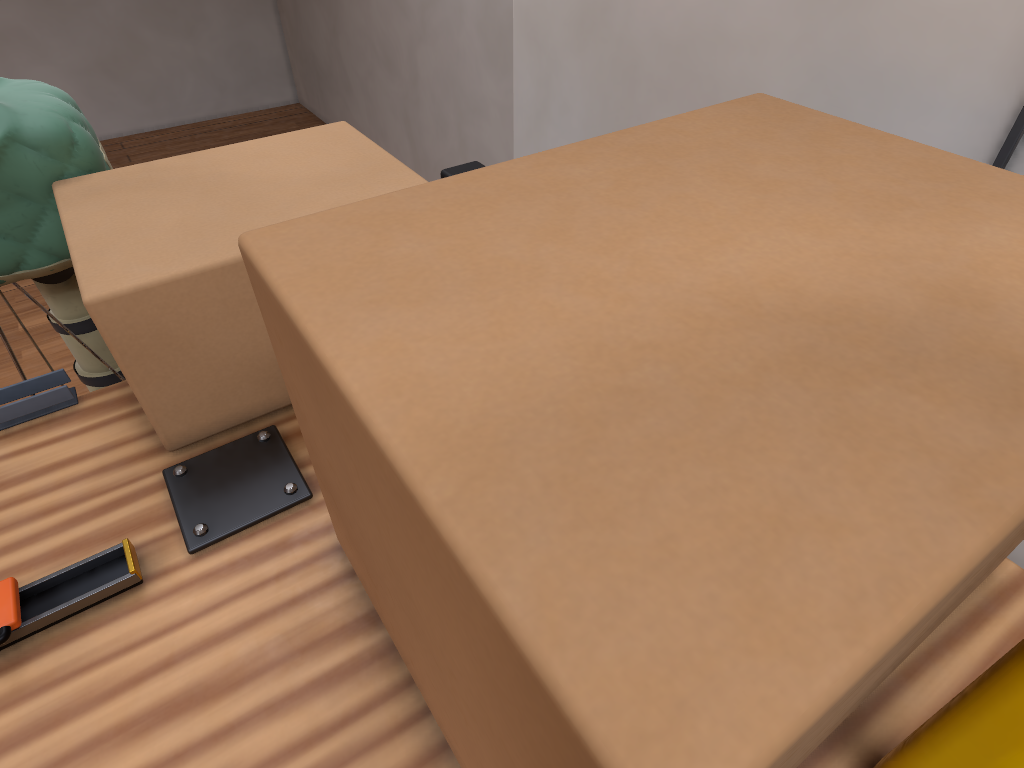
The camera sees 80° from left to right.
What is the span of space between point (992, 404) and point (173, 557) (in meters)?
0.93

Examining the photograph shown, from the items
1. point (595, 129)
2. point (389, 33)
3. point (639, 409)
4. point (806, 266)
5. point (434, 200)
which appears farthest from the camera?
point (389, 33)

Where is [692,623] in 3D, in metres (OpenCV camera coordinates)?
(0.081, 0.108, 0.275)

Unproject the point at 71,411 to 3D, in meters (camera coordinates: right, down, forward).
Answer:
(-0.769, 0.048, 1.068)

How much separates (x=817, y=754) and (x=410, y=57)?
10.291 ft

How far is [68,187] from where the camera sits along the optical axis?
1.05 metres

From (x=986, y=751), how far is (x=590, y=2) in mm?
1315

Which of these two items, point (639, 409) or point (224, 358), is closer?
point (639, 409)

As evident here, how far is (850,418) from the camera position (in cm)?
37.2

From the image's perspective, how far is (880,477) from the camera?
337mm

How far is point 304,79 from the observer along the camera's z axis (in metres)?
4.40

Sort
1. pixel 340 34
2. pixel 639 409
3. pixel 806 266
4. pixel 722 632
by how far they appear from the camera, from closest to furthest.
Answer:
pixel 722 632, pixel 639 409, pixel 806 266, pixel 340 34

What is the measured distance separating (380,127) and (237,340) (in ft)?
9.92

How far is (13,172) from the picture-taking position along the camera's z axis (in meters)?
1.03

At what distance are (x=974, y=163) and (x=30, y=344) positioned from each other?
305.0cm

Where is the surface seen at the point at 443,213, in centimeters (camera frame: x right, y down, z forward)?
(-6.4, -16.0, 57.6)

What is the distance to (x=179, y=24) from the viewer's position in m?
4.04

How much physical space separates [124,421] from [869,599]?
3.706 feet

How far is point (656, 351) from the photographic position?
0.42 m

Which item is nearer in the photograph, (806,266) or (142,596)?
(806,266)

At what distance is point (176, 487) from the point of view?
927mm

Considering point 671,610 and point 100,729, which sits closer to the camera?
point 671,610

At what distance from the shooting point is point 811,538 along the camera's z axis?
308 millimetres
